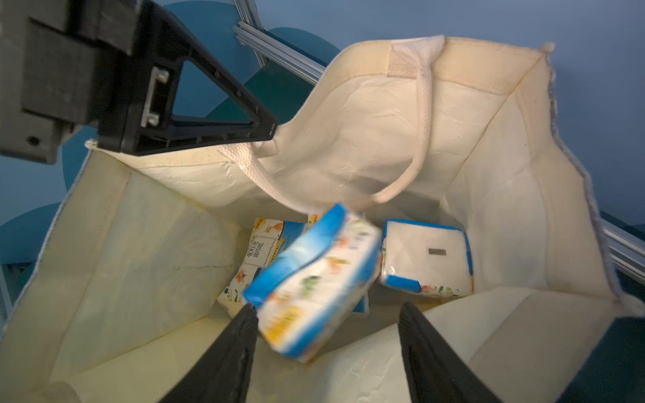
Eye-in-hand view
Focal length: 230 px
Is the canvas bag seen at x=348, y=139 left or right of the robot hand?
right
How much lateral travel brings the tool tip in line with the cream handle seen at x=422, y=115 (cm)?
8.6 to the right
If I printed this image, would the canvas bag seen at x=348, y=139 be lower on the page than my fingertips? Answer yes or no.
no
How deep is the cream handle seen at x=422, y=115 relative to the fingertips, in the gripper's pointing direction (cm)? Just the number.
14.3
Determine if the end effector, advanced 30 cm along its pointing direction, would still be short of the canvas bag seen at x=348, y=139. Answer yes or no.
no
